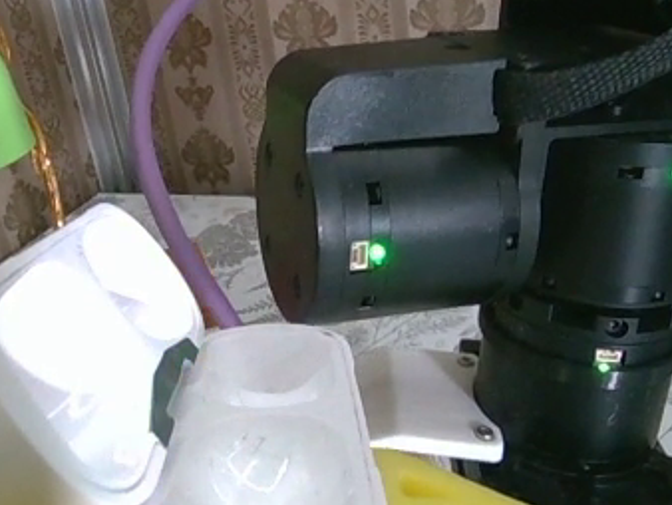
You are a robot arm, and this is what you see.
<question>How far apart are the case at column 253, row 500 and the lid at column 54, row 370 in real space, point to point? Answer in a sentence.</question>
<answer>The distance of the case at column 253, row 500 from the lid at column 54, row 370 is about 0.019 meters.</answer>
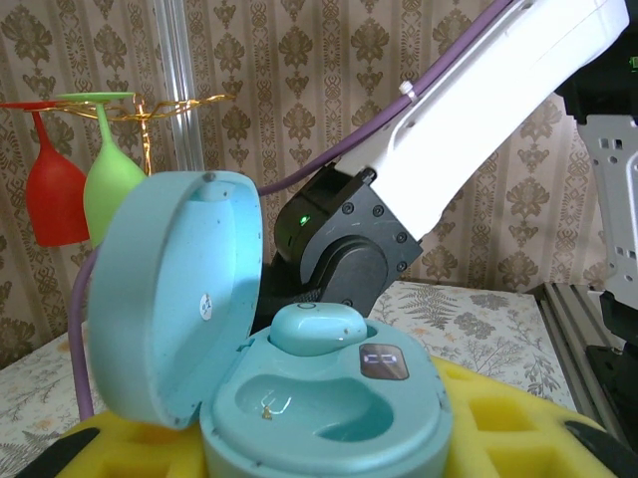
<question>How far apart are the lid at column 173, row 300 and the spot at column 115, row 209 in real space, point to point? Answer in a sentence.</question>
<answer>The distance of the lid at column 173, row 300 from the spot at column 115, row 209 is about 0.414 meters.</answer>
